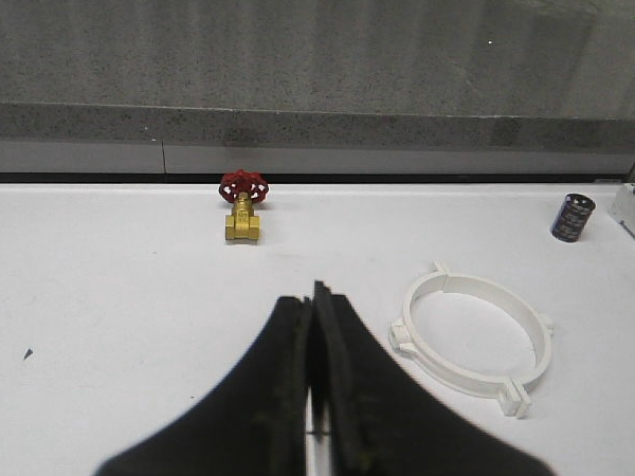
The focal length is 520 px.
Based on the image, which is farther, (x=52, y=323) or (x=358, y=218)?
(x=358, y=218)

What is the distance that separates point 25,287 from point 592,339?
1.611 feet

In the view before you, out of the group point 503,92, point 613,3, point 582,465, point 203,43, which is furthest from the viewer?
point 613,3

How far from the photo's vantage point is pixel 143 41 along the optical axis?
2.101 feet

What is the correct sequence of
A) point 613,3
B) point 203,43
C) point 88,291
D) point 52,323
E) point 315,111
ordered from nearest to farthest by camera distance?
point 52,323, point 88,291, point 315,111, point 203,43, point 613,3

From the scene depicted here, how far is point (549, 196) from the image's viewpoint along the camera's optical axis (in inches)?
24.65

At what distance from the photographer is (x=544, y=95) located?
0.613m

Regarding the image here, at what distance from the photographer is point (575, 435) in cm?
39.3

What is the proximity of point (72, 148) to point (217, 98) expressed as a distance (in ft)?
0.536

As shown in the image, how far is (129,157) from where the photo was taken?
0.564 metres

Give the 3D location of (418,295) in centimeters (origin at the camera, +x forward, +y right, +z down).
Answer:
(48.3, 9.3, 5.3)

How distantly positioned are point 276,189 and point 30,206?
0.256 metres

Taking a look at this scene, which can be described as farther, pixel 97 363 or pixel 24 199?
pixel 24 199

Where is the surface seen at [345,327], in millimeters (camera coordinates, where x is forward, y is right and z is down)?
(105, 6, 18)

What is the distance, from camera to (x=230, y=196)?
553mm

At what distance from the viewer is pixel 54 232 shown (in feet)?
1.657

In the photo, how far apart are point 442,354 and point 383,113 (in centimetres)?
25.6

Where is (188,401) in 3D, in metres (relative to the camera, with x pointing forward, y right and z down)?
(0.383, -0.093, 0.118)

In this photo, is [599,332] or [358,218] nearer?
[599,332]

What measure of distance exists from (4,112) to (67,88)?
0.063 meters

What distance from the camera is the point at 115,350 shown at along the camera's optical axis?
410mm

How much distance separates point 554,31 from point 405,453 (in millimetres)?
901

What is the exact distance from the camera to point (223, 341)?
0.427m
